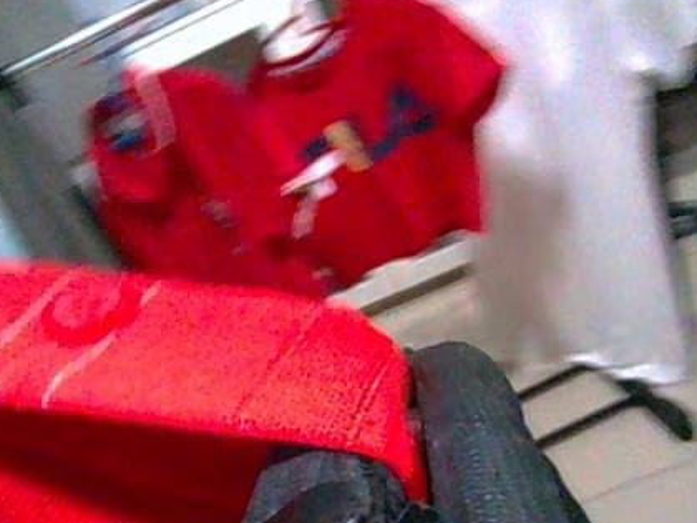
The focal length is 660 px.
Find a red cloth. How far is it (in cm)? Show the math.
Pixel: (407, 78)
Endpoints: (341, 11), (439, 235)
Size in pixels = sqrt((439 - 341)^2 + (235 - 11)^2) = 244 px
Physical size: about 32.5 cm
Depth = focal length * physical size / size in pixels = 660 * 32.5 / 244 = 87.9 cm
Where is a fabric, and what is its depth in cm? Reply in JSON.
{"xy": [573, 43], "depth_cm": 88.5}
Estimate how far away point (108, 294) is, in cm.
9.2
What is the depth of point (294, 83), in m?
0.938
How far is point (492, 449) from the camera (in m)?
0.066
